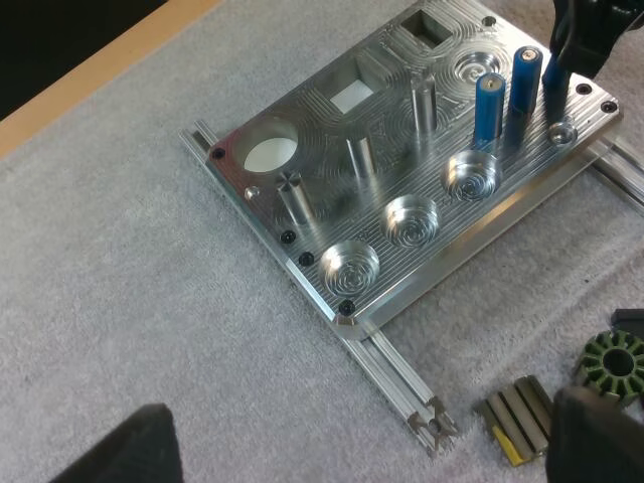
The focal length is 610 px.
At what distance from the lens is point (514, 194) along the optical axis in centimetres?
40.2

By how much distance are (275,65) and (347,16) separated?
0.272ft

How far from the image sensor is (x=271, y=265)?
0.475m

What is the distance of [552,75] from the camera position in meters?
0.412

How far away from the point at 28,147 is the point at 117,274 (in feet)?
0.597

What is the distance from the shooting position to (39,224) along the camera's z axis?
0.537 meters

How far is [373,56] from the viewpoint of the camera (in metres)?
0.477

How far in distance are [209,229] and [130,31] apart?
26.8 centimetres

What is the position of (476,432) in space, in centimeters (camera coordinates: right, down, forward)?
(9.0, 11.3, 39.1)

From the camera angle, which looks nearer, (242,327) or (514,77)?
(514,77)

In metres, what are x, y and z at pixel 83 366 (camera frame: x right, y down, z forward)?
(-0.190, 0.085, 0.466)

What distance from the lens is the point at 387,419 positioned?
1.330ft

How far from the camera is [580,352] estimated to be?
39.5 centimetres

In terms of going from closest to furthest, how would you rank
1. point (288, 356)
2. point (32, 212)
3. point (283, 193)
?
point (283, 193) → point (288, 356) → point (32, 212)

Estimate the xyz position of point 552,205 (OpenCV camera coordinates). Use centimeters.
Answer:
(15.9, -3.5, 44.9)

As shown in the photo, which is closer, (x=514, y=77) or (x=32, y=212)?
(x=514, y=77)

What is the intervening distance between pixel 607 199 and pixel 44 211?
461 millimetres

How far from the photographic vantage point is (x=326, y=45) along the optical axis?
56.5cm

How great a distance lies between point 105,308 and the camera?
0.486 metres

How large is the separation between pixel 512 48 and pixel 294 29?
223 mm

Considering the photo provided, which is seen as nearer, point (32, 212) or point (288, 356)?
point (288, 356)

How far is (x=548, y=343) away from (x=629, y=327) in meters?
0.050

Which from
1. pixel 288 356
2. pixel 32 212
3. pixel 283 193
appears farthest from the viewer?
pixel 32 212
